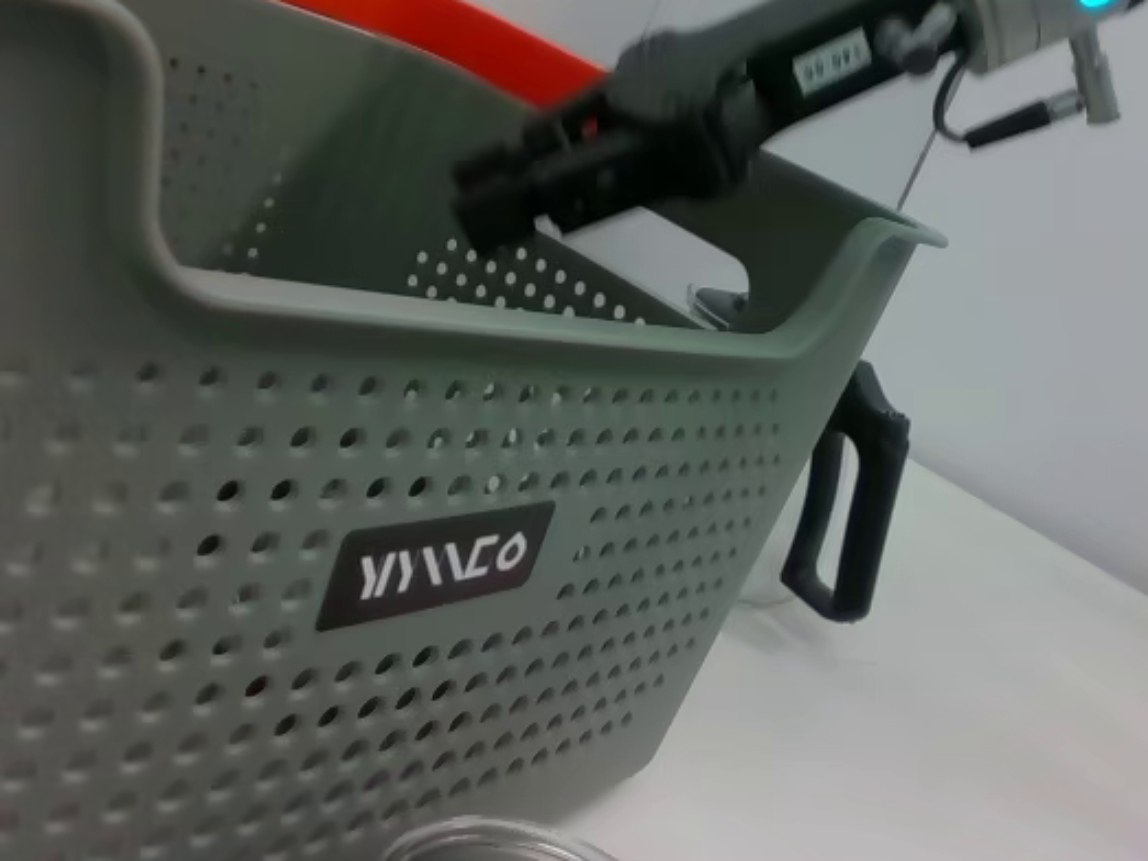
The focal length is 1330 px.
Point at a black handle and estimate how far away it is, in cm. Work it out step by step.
Location: (865, 418)
Edges: (820, 613), (878, 383)
Size in pixels = √((878 - 820)² + (613 - 383)²) = 237 px
Actual size ≈ 10.1 cm
Depth = focal length × actual size / size in pixels = 1330 × 10.1 / 237 = 56.7 cm
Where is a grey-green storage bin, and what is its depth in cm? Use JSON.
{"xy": [246, 378], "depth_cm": 21.4}
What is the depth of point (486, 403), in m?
0.258
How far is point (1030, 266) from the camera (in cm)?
93.9
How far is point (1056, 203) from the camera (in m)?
0.929
